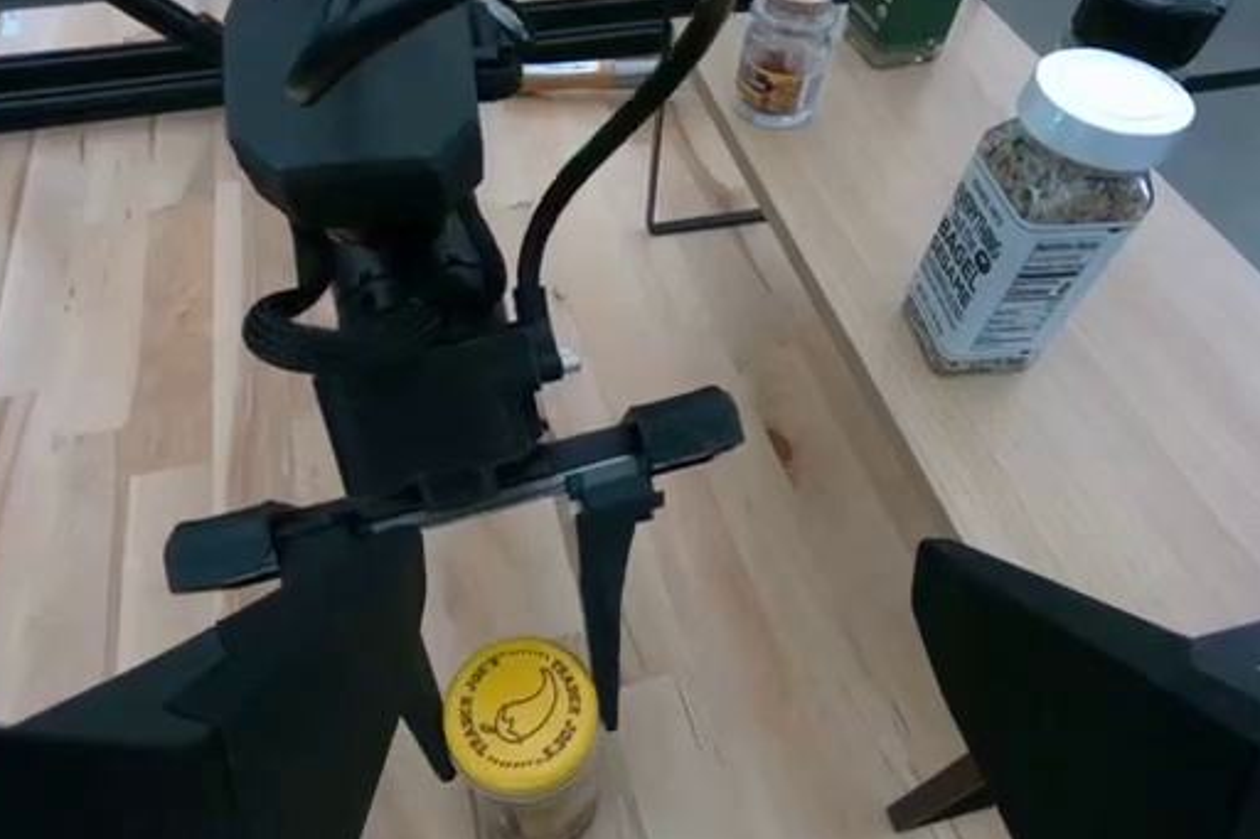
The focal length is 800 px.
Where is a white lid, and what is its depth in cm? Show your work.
Pixel: (1106, 109)
Opposite edges: (1034, 74), (1172, 143)
Size in pixels = sqrt((1172 - 1034)^2 + (143 - 74)^2) = 154 px
Real size ≈ 4.2 cm
Distance from the camera = focal length * real size / size in pixels = 800 * 4.2 / 154 = 21.8 cm
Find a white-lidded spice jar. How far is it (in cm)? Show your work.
Pixel: (1052, 200)
Opposite edges: (972, 163), (1105, 261)
Size in pixels = sqrt((1105 - 972)^2 + (261 - 163)^2) = 165 px
Real size ≈ 5.3 cm
Distance from the camera = focal length * real size / size in pixels = 800 * 5.3 / 165 = 25.7 cm
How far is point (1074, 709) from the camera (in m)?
0.08
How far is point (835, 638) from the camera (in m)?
0.40
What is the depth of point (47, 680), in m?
0.37
